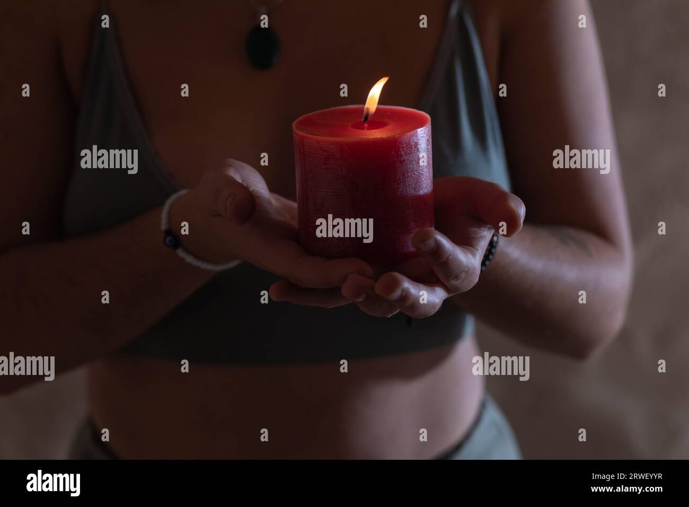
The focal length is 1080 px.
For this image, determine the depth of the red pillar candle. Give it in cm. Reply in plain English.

The z-distance from the camera to the red pillar candle is 53.3 cm.

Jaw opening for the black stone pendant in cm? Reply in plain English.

The true width of the black stone pendant is 2.2 cm.

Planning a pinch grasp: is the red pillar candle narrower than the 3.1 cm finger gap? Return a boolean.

false

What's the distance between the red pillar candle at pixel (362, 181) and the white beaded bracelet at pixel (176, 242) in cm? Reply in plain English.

The Euclidean distance from the red pillar candle at pixel (362, 181) to the white beaded bracelet at pixel (176, 242) measures 17.0 cm.

